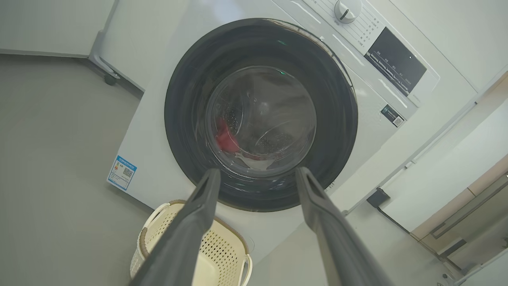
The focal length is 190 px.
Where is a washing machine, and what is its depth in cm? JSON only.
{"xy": [291, 80], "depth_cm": 45.7}
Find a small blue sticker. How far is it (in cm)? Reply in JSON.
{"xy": [124, 169], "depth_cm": 56.1}
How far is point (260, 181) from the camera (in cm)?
52.4
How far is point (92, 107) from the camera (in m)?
0.787
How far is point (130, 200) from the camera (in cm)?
59.0
